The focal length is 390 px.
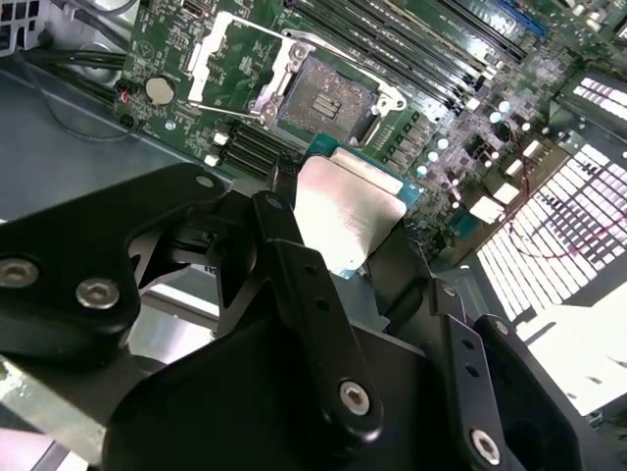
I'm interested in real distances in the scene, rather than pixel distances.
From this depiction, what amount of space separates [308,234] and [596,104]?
0.761ft

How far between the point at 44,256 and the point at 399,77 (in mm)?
267

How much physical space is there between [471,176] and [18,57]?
34.7 centimetres

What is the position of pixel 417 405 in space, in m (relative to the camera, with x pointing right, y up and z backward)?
(0.021, -0.033, -0.075)

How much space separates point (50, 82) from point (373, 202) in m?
0.29

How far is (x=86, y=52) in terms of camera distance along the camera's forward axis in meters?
0.28

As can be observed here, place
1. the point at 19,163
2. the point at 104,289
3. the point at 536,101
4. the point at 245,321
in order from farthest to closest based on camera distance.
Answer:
1. the point at 536,101
2. the point at 19,163
3. the point at 245,321
4. the point at 104,289

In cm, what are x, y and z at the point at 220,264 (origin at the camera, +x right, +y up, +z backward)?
(-2.5, -0.9, -10.8)

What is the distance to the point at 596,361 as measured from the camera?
48.0cm

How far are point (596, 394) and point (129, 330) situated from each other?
25.64 inches

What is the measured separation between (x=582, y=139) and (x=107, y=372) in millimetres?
316

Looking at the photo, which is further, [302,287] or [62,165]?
[62,165]

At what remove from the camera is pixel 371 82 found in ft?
0.92

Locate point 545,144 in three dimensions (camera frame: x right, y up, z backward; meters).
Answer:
(0.178, 0.068, -0.294)

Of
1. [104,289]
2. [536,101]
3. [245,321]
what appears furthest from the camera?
[536,101]

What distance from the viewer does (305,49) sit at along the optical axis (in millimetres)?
266

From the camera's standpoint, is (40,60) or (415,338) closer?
(415,338)

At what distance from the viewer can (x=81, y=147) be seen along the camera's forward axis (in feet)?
0.86

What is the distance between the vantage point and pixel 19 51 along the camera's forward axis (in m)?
0.26

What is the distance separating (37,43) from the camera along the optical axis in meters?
0.28

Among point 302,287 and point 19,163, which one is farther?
point 19,163

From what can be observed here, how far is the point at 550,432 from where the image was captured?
3.31 inches

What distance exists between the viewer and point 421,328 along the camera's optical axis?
4.15 inches
